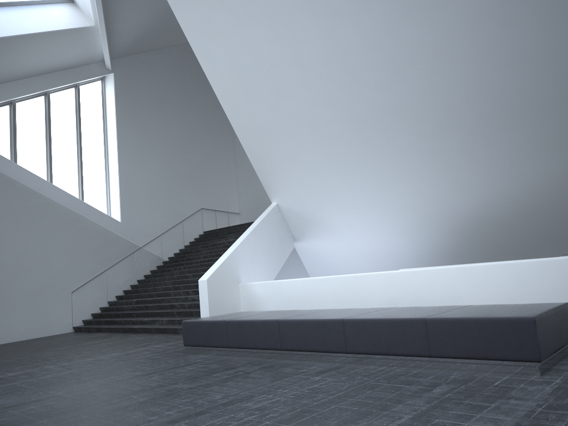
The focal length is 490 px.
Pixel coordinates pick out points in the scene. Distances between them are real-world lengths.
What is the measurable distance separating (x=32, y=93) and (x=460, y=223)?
13.6 meters

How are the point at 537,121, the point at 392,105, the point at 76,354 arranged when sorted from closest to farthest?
the point at 537,121 → the point at 76,354 → the point at 392,105

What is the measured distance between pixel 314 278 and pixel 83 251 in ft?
29.9

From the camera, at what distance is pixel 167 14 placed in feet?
64.1

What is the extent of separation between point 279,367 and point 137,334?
7.51 m

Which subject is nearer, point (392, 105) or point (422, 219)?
point (392, 105)

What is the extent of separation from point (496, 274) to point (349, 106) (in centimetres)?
501

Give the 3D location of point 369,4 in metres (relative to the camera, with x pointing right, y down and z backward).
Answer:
(1.56, -3.84, -9.04)

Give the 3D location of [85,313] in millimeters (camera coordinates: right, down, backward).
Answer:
(-6613, 3339, -16405)

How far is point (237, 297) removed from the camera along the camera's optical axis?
13.0 m

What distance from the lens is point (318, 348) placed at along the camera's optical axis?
6.57m

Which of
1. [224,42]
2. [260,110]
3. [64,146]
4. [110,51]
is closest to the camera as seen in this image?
[224,42]

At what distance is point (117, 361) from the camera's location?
27.2ft

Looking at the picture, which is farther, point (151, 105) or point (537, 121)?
point (151, 105)

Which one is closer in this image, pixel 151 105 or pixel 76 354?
pixel 76 354

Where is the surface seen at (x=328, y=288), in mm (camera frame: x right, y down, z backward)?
(1006, 1714, -11216)

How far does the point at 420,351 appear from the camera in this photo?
5594 millimetres

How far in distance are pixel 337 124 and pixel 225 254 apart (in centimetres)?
443

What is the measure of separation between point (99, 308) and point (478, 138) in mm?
13284

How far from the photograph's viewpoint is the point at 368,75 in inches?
410

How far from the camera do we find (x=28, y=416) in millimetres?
5023

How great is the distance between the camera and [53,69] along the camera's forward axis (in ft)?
53.8

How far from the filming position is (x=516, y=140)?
31.9 feet
